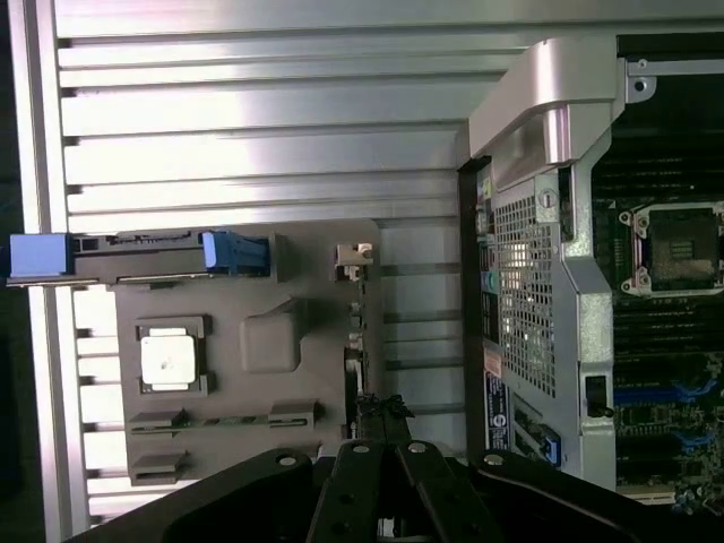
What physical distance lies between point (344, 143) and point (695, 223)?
11.52 inches

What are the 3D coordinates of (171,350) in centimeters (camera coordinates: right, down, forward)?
(-15.0, 5.8, 35.0)

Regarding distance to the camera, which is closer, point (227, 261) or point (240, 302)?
point (227, 261)

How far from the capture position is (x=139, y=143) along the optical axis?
0.37 meters

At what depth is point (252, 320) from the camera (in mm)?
229

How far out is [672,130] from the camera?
1.138 ft

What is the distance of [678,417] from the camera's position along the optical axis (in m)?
0.36

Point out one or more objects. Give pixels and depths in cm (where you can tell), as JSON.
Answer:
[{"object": "tray", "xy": [249, 375]}, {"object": "edge-on gpu", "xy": [353, 339], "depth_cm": 29.9}]

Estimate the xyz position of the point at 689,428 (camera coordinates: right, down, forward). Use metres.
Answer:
(0.271, 0.125, 0.364)

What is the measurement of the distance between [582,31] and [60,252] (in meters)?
0.41

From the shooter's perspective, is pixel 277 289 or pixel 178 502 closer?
pixel 178 502

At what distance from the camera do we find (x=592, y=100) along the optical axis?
20.5cm

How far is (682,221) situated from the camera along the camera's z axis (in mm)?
356

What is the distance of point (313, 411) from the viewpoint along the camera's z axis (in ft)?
1.18

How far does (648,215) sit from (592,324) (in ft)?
0.68

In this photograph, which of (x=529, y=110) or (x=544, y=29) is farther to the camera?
(x=544, y=29)

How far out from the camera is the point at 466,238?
35.8 centimetres

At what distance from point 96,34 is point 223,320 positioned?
10.30 inches
